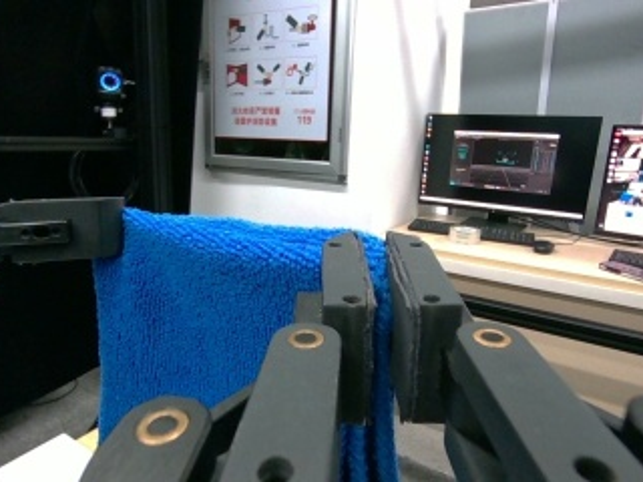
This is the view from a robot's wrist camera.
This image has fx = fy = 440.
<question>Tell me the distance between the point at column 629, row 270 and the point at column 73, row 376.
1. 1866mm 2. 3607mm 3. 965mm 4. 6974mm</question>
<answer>1</answer>
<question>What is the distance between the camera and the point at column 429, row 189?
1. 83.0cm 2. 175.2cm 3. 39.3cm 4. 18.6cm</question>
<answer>2</answer>
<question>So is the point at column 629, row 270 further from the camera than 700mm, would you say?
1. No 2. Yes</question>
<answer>2</answer>
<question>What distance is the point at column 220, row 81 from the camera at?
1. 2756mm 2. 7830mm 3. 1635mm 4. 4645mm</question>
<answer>3</answer>
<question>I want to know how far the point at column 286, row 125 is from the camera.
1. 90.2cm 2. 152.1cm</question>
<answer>2</answer>
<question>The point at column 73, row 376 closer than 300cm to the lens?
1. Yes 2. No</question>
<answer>1</answer>
